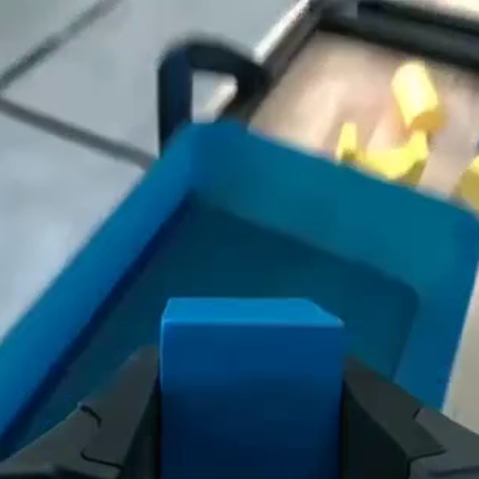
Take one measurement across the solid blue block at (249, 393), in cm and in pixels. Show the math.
Actual span: about 3.0 cm
Opposite edges: (161, 392), (339, 395)
Span in pixels = sqrt((339 - 161)^2 + (395 - 392)^2) = 178 px
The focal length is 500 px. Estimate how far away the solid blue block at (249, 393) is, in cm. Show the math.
Distance = focal length * actual span / span in pixels = 500 * 3.0 / 178 = 8.4 cm
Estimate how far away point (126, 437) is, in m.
0.066
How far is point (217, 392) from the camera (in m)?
0.084
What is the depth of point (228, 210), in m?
0.359
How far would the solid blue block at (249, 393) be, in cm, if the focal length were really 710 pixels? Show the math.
Distance = focal length * actual span / span in pixels = 710 * 3.0 / 178 = 12.0 cm
